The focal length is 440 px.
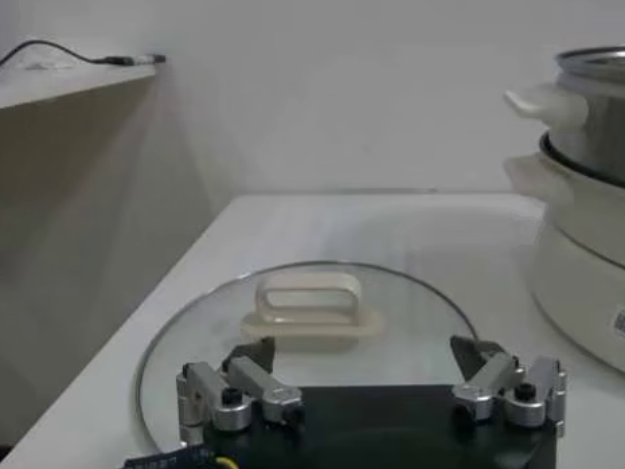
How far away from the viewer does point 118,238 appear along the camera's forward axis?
0.817 meters

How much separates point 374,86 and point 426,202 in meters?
0.188

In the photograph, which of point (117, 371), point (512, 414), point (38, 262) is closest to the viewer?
point (512, 414)

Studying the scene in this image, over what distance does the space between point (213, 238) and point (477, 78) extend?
1.425 feet

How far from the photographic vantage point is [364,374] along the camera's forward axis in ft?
1.145

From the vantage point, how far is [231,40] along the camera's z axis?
648 mm

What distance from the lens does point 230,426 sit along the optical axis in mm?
154

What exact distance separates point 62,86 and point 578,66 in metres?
0.511

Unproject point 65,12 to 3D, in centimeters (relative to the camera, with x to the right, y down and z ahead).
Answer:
(-35.8, -32.2, 66.6)

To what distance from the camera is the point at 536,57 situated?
59.3 centimetres

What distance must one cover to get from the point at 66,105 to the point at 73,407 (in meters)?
0.543

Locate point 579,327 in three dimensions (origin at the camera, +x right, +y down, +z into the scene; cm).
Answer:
(21.3, 7.4, 33.6)

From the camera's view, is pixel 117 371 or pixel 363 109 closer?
pixel 117 371

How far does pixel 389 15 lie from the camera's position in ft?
1.975

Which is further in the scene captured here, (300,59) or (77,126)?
(77,126)

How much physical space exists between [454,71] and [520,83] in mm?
96

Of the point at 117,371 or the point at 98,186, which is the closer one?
the point at 117,371

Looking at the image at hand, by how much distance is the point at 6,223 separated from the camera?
2.745 ft

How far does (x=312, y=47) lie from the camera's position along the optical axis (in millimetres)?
636

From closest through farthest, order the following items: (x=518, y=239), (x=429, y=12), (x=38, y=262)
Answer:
(x=518, y=239) → (x=429, y=12) → (x=38, y=262)

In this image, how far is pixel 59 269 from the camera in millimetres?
865

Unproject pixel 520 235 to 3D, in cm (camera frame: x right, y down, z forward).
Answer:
(26.6, 0.2, 54.5)

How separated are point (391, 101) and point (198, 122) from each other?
30.2 cm
